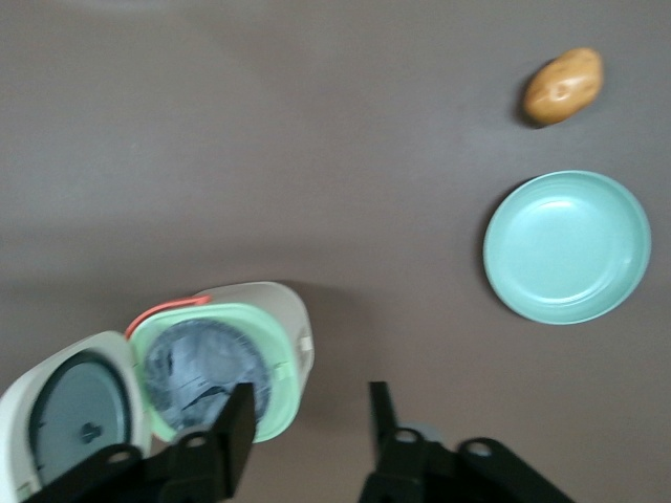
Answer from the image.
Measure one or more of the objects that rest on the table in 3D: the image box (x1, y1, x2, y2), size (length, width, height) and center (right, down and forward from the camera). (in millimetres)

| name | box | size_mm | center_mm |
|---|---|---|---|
| brown potato | [523, 48, 603, 125] | [93, 65, 53] | [269, -195, 481] |
| turquoise plate | [483, 171, 651, 325] | [198, 194, 21] | [296, -3, 520] |

